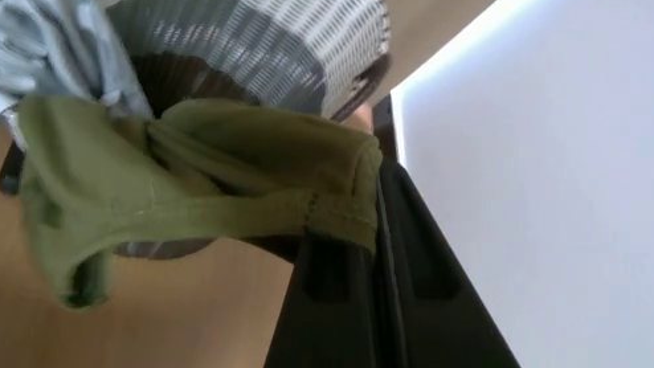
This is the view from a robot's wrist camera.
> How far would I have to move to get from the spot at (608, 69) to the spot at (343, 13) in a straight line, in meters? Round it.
I'd say 0.43 m.
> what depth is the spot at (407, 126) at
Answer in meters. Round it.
1.02 m, roughly.
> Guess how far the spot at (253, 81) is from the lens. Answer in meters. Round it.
Close to 0.80 m.
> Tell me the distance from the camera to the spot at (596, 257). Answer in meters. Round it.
The camera is 0.66 m from the spot at (596, 257).
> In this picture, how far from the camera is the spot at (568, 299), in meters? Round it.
Its depth is about 0.69 m.
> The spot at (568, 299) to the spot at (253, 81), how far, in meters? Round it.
I'd say 0.66 m.
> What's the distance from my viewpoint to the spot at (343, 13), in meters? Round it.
It's about 0.67 m away.
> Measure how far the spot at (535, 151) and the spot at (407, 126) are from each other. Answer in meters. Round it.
My estimate is 0.32 m.
